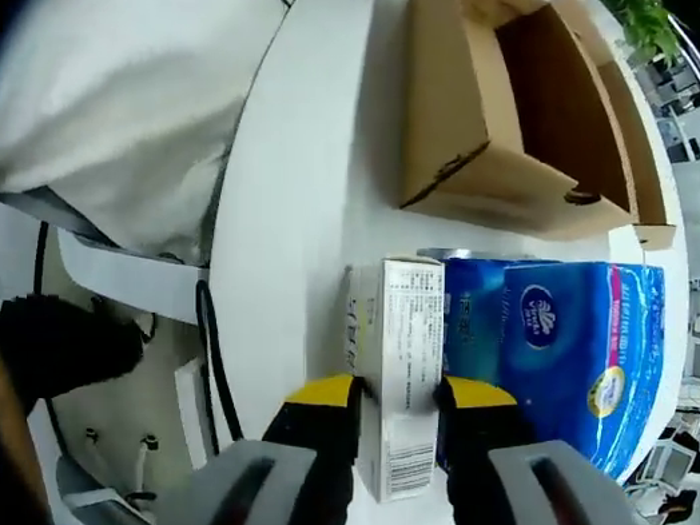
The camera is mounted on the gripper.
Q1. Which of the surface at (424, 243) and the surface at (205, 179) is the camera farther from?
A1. The surface at (205, 179).

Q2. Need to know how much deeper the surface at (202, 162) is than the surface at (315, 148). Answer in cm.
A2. 4.9 cm.

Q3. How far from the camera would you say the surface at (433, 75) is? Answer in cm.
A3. 14.4 cm.

